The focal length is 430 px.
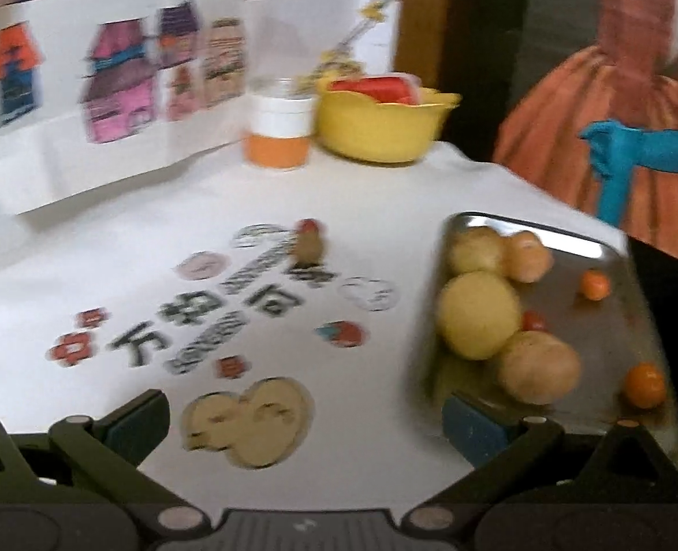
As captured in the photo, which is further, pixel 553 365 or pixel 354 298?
pixel 354 298

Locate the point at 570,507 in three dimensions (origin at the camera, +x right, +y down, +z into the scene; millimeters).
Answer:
(39, 37, 55)

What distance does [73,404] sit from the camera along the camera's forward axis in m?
0.20

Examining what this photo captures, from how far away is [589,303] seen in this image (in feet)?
1.12

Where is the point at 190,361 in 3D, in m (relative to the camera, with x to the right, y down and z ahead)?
(-0.089, 0.051, 0.243)

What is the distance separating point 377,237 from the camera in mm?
399

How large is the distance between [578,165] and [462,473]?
30.04 inches

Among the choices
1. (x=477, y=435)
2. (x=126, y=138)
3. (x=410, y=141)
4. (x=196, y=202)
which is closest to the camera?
(x=477, y=435)

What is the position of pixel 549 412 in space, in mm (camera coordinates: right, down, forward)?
(136, 85, 241)

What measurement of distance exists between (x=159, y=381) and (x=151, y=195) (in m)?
0.24

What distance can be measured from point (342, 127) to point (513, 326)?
358mm

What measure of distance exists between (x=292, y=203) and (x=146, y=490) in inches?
15.31

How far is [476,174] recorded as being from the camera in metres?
0.59

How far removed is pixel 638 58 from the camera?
1.910 feet

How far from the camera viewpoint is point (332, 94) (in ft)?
1.60

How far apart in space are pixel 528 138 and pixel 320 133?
475 millimetres

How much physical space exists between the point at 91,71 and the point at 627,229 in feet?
3.06

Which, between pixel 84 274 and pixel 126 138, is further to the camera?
pixel 126 138

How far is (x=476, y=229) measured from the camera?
0.33 meters

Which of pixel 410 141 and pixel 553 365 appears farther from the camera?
pixel 410 141

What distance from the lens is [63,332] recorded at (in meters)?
0.24

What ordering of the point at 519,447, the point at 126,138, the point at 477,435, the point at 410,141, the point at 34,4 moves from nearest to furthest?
the point at 519,447, the point at 477,435, the point at 34,4, the point at 126,138, the point at 410,141

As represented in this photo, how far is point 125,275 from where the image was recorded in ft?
0.98
